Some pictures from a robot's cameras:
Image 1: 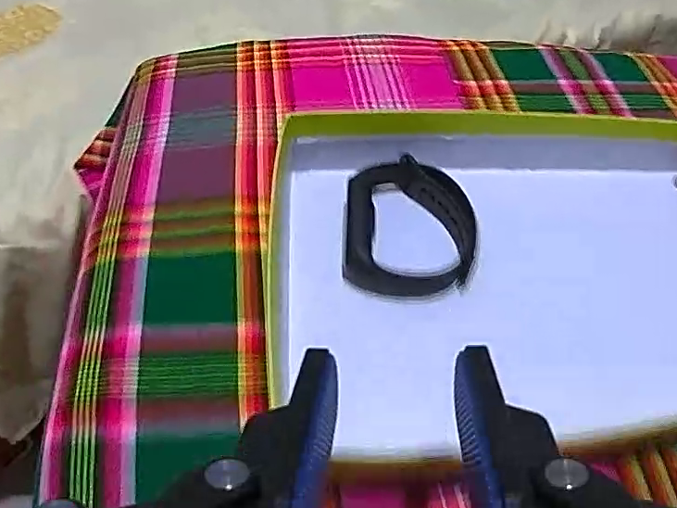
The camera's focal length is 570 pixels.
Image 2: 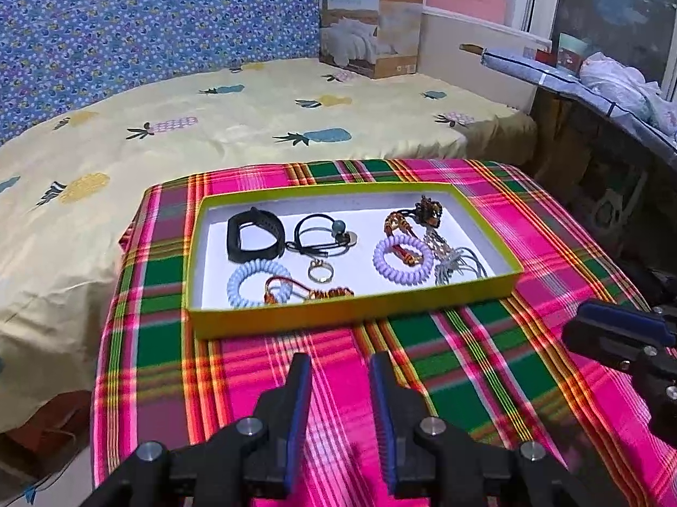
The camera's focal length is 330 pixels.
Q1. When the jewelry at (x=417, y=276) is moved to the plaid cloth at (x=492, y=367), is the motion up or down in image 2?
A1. down

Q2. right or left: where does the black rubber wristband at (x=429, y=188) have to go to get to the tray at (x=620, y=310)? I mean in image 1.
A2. right

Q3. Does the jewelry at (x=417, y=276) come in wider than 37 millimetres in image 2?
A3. yes

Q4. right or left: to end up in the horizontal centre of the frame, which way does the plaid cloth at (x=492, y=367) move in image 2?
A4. left

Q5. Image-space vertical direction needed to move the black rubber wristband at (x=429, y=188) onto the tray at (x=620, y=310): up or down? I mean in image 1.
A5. down

